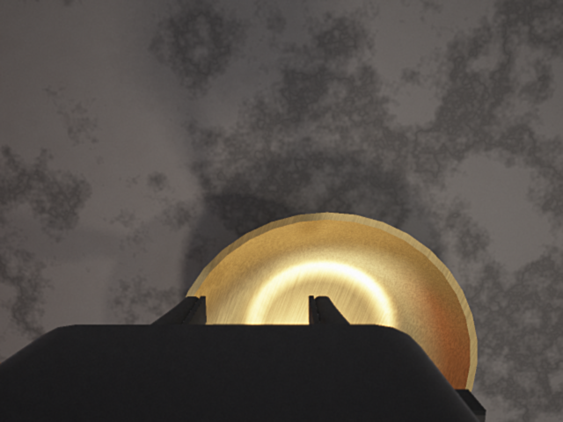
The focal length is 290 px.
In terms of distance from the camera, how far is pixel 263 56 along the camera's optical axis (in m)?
0.136

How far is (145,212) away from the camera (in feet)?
0.477

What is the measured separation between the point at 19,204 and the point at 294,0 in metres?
0.168

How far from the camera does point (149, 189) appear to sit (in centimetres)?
14.4

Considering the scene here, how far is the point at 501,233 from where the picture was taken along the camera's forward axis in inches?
5.78

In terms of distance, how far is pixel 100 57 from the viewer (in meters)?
0.136

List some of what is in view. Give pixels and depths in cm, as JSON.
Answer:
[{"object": "bowl", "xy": [353, 278], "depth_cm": 14.5}]

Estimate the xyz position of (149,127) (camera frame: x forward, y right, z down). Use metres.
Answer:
(0.140, -0.065, -0.041)

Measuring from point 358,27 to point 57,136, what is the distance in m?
0.154

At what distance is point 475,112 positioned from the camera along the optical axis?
0.139 m

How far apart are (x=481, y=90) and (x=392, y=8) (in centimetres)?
5.7

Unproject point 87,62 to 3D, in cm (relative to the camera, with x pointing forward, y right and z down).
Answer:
(13.6, -9.2, -7.0)

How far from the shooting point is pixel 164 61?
0.136 m

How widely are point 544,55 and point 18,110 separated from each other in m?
0.253

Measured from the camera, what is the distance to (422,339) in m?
0.141
